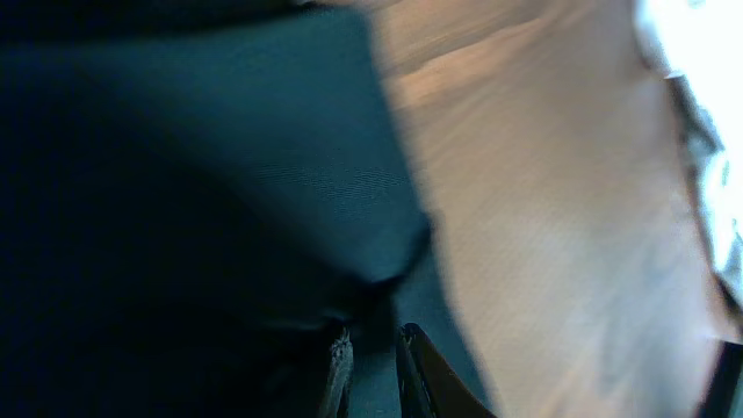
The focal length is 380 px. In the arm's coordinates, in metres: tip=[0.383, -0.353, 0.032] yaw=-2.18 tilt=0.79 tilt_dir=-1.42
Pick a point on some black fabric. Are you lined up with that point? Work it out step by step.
Black fabric: pixel (215, 228)
Spot straight below the gripper: (310, 317)
Error right in the image ≈ -0.031 m
Error up in the image ≈ 0.028 m
Image right, in the arm's axes = (cos(yaw), sin(yaw)) = (cos(-2.18), sin(-2.18)) = (-0.572, -0.820)
Image up, in the arm's axes = (-sin(yaw), cos(yaw)) = (0.820, -0.572)
Move = error right × image right + error up × image up = -0.031 × (-0.572, -0.820) + 0.028 × (0.820, -0.572) = (0.041, 0.009) m
New position = tip + move = (0.383, -0.353) + (0.041, 0.009) = (0.424, -0.344) m
Distance to move = √(0.041² + 0.009²) = 0.042 m
Lined up (within 0.02 m)? 0.042 ≥ 0.02, so no
